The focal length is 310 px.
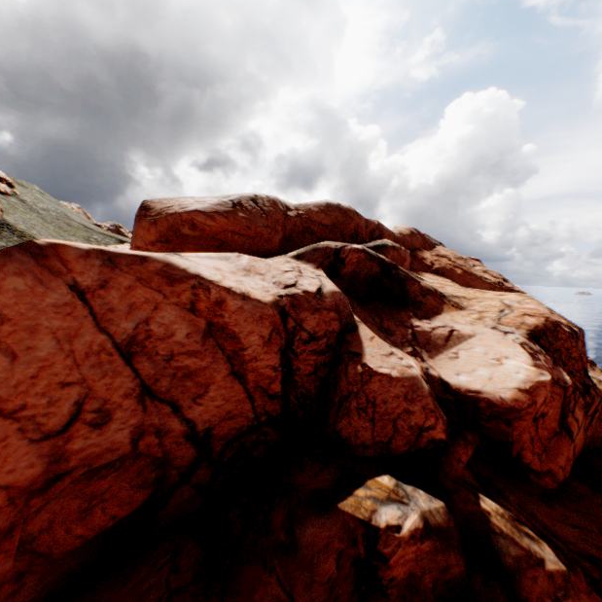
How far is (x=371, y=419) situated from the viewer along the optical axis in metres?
14.0

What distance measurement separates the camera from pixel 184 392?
1309 centimetres

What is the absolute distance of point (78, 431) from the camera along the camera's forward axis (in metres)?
10.6

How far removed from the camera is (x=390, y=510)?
10659 mm

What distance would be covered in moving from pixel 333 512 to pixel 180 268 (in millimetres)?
11265

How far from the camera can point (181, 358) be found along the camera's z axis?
13.1 m

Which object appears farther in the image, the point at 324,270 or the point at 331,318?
the point at 324,270

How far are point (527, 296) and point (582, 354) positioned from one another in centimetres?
531

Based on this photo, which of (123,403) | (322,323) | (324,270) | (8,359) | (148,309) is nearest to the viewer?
(8,359)

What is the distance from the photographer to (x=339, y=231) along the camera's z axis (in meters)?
27.1

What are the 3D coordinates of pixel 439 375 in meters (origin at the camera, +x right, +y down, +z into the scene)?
(7.16, 3.87, 16.18)

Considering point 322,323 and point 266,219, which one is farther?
point 266,219

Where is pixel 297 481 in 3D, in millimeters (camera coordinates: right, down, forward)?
(-160, 7442, 12814)

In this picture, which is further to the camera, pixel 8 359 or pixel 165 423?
pixel 165 423

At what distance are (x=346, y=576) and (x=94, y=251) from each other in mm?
14535

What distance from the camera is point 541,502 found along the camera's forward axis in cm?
1430

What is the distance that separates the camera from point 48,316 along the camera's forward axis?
10317 mm

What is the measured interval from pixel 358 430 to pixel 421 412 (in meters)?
2.93

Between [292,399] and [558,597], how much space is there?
1168 cm

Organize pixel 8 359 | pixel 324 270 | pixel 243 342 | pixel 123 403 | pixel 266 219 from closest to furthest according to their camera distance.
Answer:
pixel 8 359 < pixel 123 403 < pixel 243 342 < pixel 324 270 < pixel 266 219

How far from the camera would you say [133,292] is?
493 inches

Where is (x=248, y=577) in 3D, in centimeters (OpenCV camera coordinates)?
(-165, 868, 977)

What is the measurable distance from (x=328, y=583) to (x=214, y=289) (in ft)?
36.7
